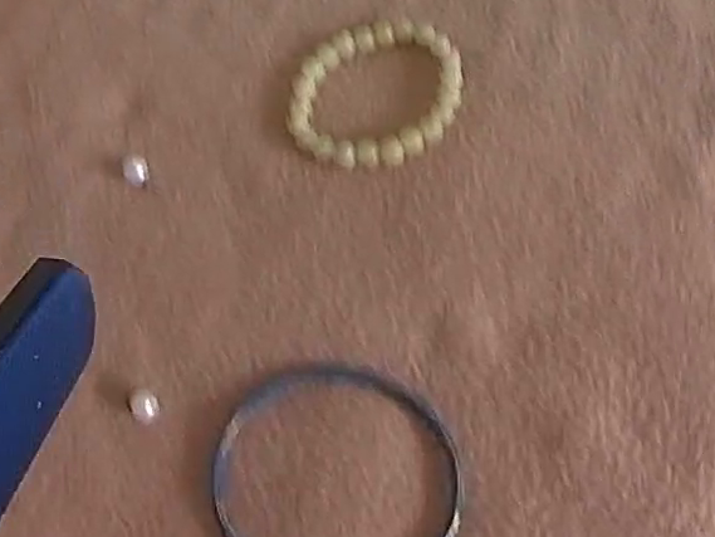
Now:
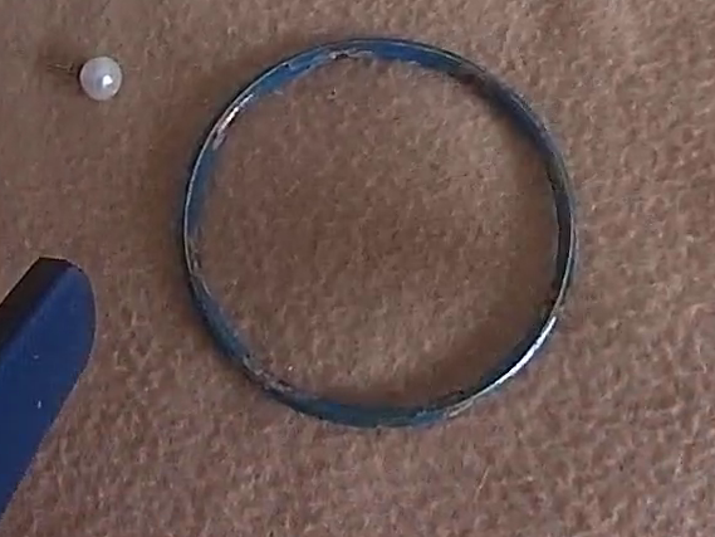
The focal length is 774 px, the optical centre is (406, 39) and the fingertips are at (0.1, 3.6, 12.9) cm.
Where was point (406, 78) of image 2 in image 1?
[344, 392]
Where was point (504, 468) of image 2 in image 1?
out of view
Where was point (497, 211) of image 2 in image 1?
[411, 470]
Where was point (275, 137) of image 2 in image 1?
[266, 439]
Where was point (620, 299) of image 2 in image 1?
[495, 516]
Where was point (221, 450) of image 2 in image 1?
out of view
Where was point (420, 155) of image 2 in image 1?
[358, 441]
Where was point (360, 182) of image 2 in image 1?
[322, 462]
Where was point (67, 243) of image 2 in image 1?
[138, 509]
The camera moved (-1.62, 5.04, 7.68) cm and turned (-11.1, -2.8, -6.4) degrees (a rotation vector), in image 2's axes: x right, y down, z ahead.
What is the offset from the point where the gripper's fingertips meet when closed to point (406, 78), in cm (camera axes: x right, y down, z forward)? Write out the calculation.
In image 1: (344, 392)
Lens distortion: too large to triangulate
Depth ≈ 14.6 cm
Right of the camera = (x − centre x) × depth / focal length = (406 − 406) × 14.6 / 774 = 0.0 cm
Down from the camera = (y − centre y) × depth / focal length = (78 − 39) × 14.6 / 774 = 0.7 cm
From the fingertips = (right, down, depth) − fingertips = (0.0, 0.7, 14.6) − (0.1, 3.6, 12.9) = (-0.1, -2.9, 1.7) cm
Between the fingers? no
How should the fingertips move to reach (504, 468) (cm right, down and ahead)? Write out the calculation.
In image 1: out of view, so can't triangulate
Depth ≈ 11.2 cm
Right of the camera ≈ 1.6 cm
Down from the camera ≈ 7.0 cm
From the fingertips = (right, down, depth) − fingertips = (1.6, 7.0, 11.2) − (0.1, 3.6, 12.9) = (1.5, 3.4, -1.7) cm
Between the fingers? no
